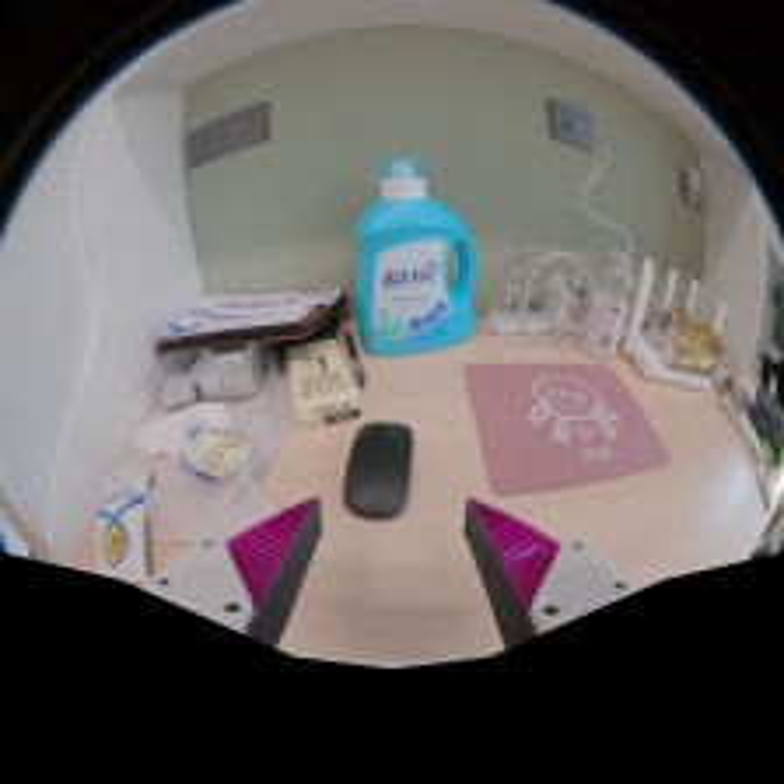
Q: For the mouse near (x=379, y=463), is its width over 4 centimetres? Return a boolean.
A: True
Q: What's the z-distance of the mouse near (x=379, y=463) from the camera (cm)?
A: Close to 27 centimetres.
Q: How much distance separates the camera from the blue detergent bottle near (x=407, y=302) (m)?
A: Depth: 0.39 metres.
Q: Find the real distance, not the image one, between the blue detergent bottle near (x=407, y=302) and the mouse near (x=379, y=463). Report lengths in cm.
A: About 22 centimetres.
